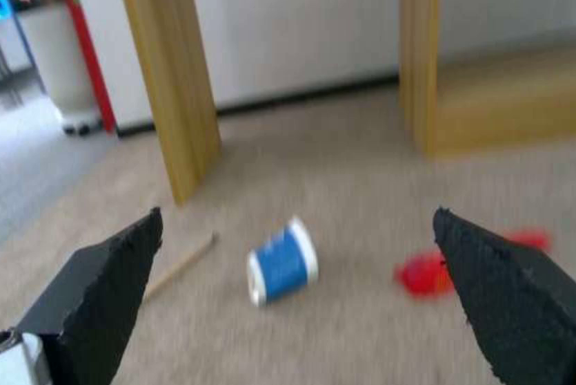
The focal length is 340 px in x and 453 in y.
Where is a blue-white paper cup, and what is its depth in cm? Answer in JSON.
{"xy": [282, 269], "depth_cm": 57.4}
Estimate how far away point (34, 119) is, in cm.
268.3
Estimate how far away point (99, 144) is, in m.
1.686
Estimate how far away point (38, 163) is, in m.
1.648
